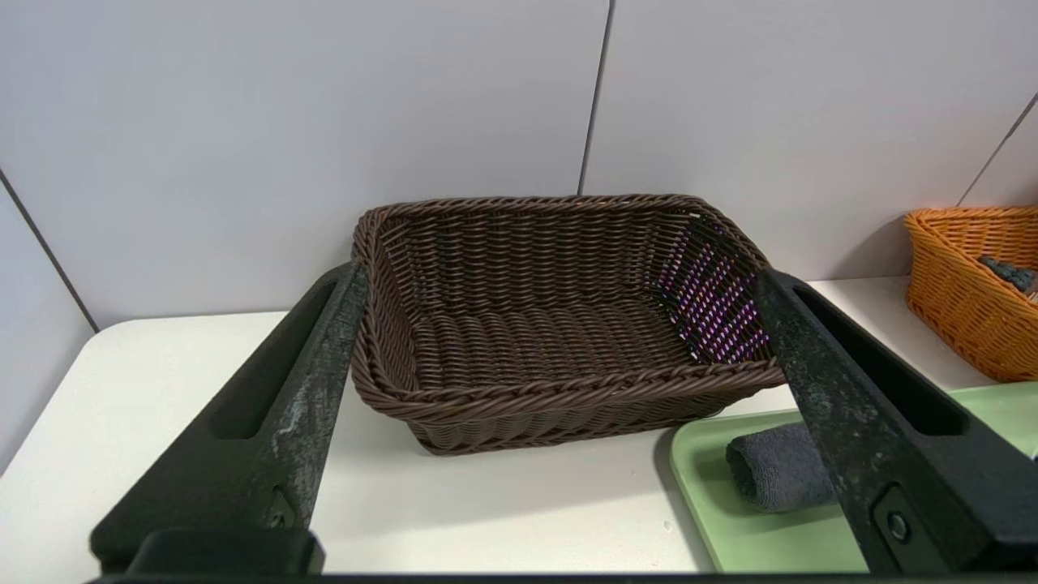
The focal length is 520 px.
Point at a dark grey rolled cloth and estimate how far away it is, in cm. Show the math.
Pixel: (778, 465)
Edge pixels: (768, 429), (790, 511)
Size in pixels = √((790 - 768)² + (511 - 429)²) = 85 px
Real size ≈ 5.0 cm
Depth = focal length · real size / size in pixels = 520 · 5.0 / 85 = 30.6 cm
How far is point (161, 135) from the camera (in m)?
0.346
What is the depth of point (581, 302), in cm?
47.5
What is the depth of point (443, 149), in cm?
39.0
